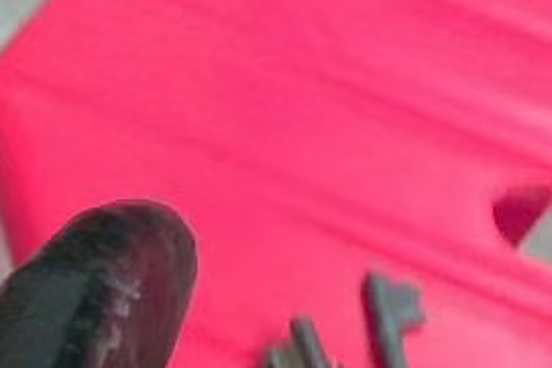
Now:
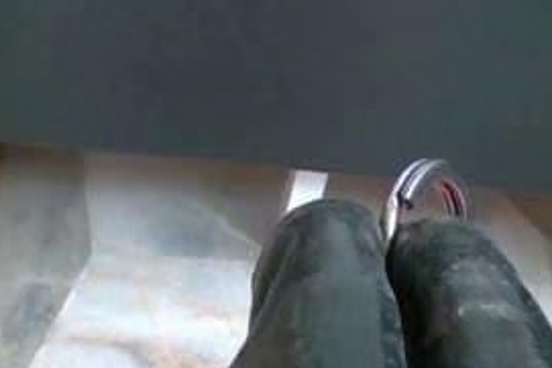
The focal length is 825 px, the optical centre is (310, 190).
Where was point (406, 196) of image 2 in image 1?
moved
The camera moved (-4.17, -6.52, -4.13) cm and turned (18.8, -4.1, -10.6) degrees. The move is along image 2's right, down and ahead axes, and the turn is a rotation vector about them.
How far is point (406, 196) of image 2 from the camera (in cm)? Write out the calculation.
Same point in image 1: it moved, so can't triangulate
Estimated depth ≈ 11.4 cm
